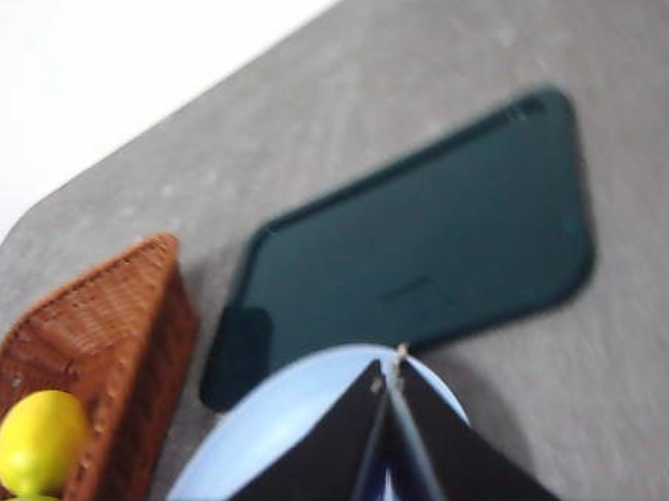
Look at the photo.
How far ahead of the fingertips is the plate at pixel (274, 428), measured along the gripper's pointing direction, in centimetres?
19.7

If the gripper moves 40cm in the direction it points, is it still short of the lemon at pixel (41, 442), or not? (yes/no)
no

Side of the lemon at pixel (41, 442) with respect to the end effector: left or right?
left

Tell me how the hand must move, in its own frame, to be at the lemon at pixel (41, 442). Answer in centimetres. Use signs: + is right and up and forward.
(-21.3, -18.7, 23.5)

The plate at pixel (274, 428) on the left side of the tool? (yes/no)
yes

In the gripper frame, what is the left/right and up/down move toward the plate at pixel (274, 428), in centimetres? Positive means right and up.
(-6.2, -14.9)

